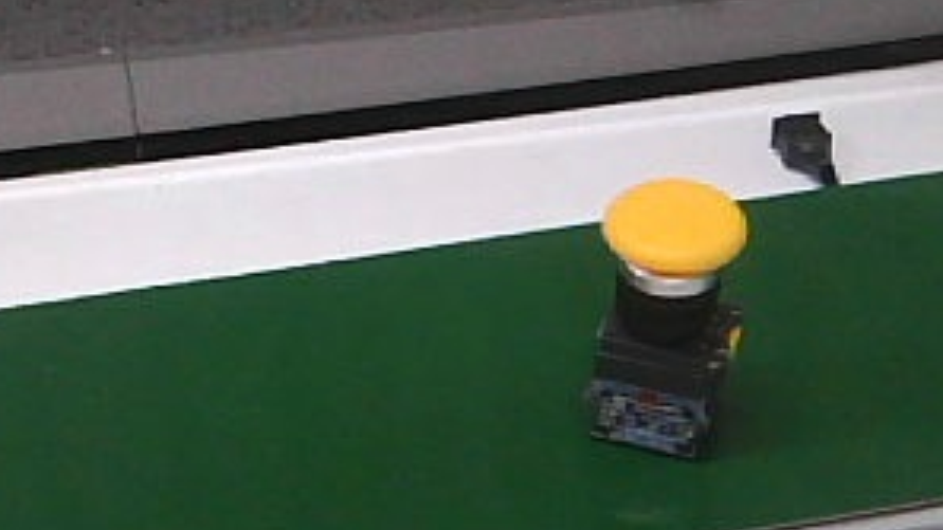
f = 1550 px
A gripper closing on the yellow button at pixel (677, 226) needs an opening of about 0.038 m.
